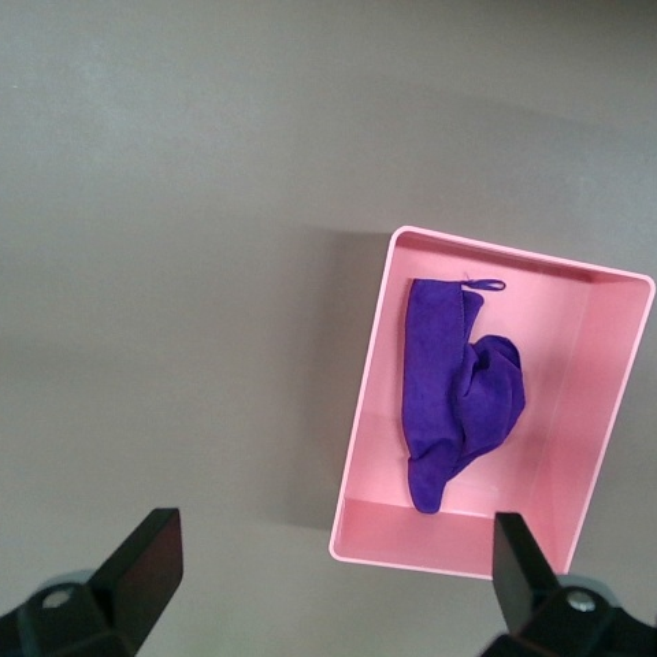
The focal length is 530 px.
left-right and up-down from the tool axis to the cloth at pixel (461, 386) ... right by 0.10 meters, down by 0.04 meters
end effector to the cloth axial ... 0.37 meters
